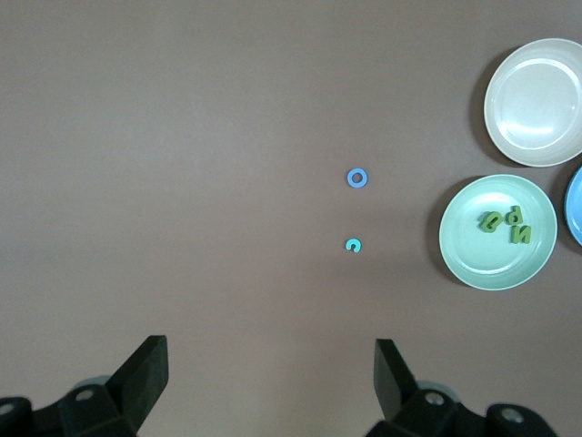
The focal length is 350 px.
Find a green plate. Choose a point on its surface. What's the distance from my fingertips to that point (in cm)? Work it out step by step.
Where the fingertips would meet: at (271, 355), depth ≈ 16.4 cm
Green plate: at (484, 259), depth ≈ 61.2 cm
Ahead = object depth - fingertip depth = 61.2 - 16.4 = 44.8 cm
Right of the fingertips ≈ 34.3 cm
Down from the fingertips ≈ 0.2 cm
Straight-line distance = √(ahead² + right² + down²) = √(44.8² + 34.3² + 0.2²) = 56.4 cm
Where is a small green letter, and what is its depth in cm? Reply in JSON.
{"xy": [494, 218], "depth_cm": 59.3}
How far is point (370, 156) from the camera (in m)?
0.596
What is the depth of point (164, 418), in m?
0.671
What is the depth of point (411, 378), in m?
0.118
